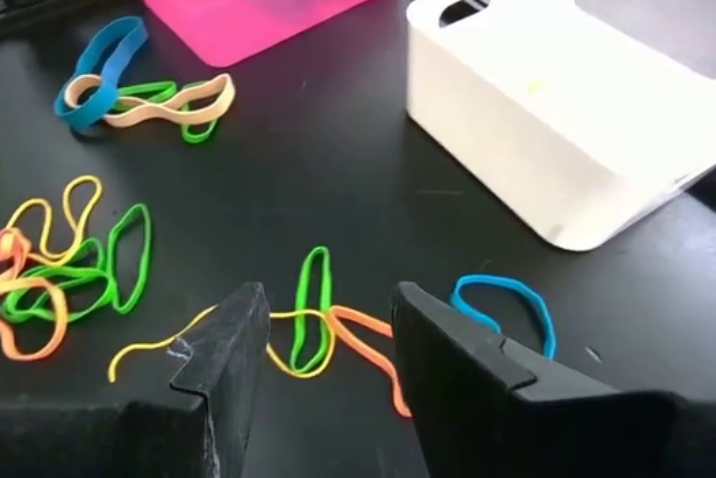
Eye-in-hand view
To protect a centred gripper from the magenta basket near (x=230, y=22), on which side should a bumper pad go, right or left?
left
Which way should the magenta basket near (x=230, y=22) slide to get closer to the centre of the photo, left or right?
right
